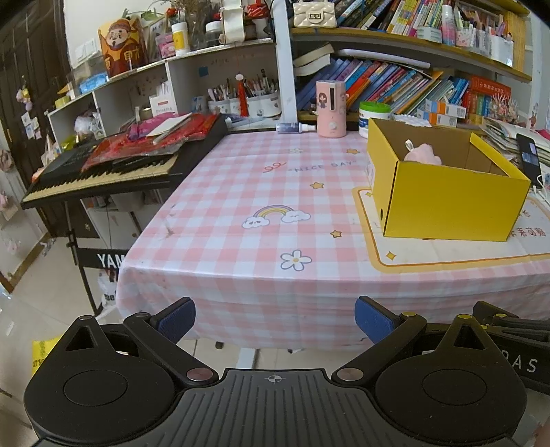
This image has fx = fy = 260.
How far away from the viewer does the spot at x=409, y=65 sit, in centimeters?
The spot at x=409, y=65 sits about 63.2 centimeters away.
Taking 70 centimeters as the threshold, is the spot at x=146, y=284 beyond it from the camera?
No.
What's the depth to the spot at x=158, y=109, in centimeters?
85.0 centimeters, roughly.
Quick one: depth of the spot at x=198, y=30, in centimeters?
The camera is 67.3 centimeters from the spot at x=198, y=30.
